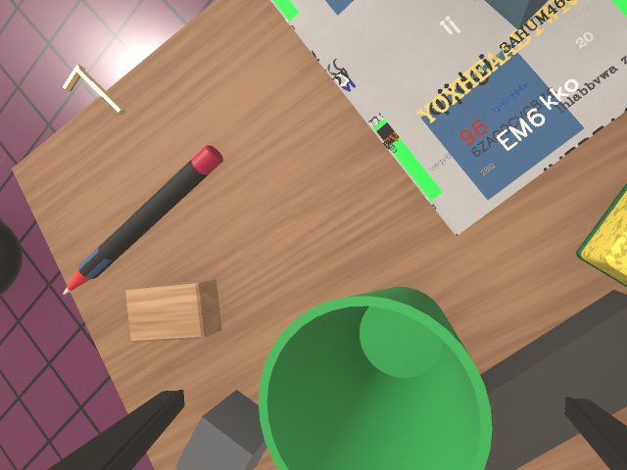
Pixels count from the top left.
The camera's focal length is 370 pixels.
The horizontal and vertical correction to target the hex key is 17.2 cm left and 11.9 cm up.
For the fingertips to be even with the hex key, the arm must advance 13.9 cm.
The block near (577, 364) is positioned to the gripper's right.
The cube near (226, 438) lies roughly 11.6 cm from the fingertips.
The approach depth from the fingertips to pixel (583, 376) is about 5.0 cm.
